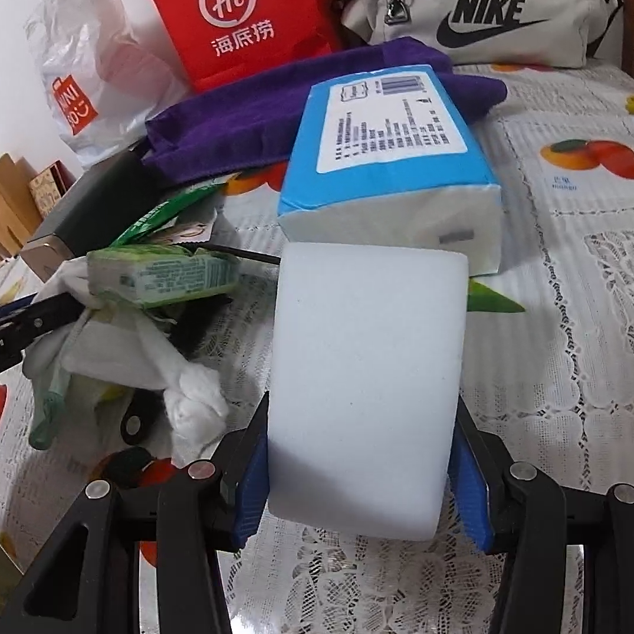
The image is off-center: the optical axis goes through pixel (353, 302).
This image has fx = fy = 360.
Tell me the coordinates of the small green tissue packet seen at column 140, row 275 in the camera's frame of reference, where the axes are x right, y down, z forward, in mm. Answer: [-93, -14, 132]
